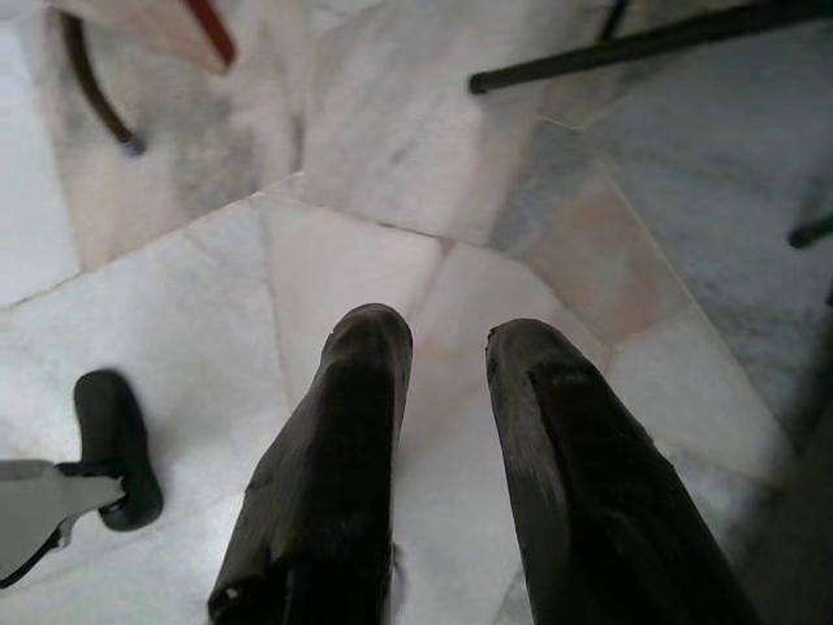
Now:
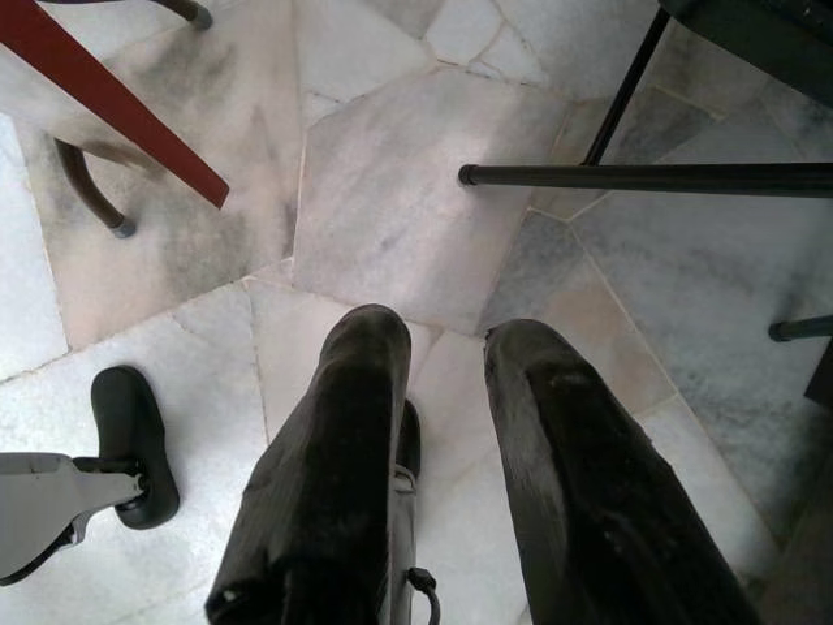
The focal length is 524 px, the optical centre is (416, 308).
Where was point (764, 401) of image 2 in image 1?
[785, 310]
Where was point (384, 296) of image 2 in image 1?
[394, 209]
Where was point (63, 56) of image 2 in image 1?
out of view
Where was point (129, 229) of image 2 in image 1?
[138, 148]
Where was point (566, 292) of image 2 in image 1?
[579, 202]
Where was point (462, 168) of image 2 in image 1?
[472, 77]
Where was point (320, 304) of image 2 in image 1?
[331, 217]
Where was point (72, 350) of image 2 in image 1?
[85, 271]
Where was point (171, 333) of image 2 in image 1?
[182, 251]
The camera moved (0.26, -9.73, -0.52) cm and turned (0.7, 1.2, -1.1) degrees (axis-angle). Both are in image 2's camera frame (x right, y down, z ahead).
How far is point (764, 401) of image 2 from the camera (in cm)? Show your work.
Match in image 1: (785, 310)
Lens distortion: small
With the camera's turn undone = (785, 310) rotated by (-0.7, -1.2, 1.1) degrees = (769, 323)
Parallax in y = 323 - 401 = -78 px
Pixels from centre = 323 - 308 = 15 px
Depth = (focal length * move down - pixels from centre * move ahead) / parallax = (524 * (-9.73) - 15 * (-0.52)) / (-78) = (-5098.52 - (-7.8)) / (-78) = -5090.72 / (-78) = 65.3 cm
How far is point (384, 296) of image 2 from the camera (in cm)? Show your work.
Match in image 1: (394, 209)
Lens distortion: small
With the camera's turn undone = (394, 209) rotated by (-0.7, -1.2, 1.1) degrees = (385, 215)
Parallax in y = 215 - 296 = -81 px
Pixels from centre = 215 - 308 = -93 px
Depth = (focal length * move down - pixels from centre * move ahead) / parallax = (524 * (-9.73) - (-93) * (-0.52)) / (-81) = (-5098.52 - 48.36) / (-81) = -5146.88 / (-81) = 63.5 cm
